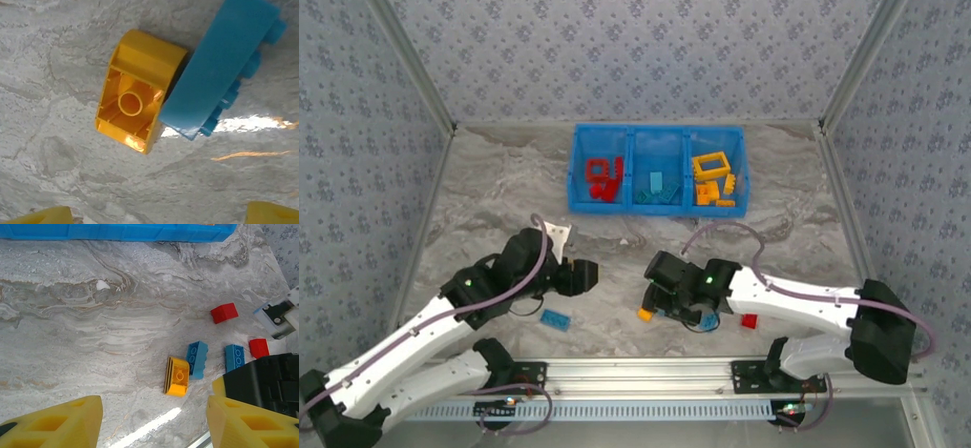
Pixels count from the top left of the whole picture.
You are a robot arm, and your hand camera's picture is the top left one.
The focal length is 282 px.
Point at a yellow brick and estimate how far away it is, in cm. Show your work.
Location: (137, 88)
Edges: (118, 140), (156, 38)
Size in the image = √((156 − 118)² + (140 − 38)²) = 109 px
True size ≈ 5.7 cm
Distance = focal length × true size ÷ size in the image = 282 × 5.7 ÷ 109 = 14.7 cm
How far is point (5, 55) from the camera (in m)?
0.186
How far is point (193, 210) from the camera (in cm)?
17.8
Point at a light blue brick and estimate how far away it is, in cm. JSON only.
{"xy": [219, 70], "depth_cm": 11.1}
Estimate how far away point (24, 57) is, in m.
0.180
